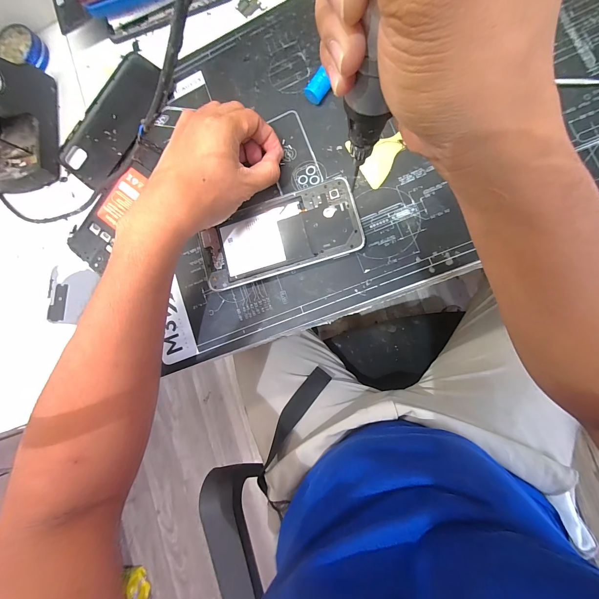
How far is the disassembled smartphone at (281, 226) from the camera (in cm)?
29.2
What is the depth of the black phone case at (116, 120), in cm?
34.2
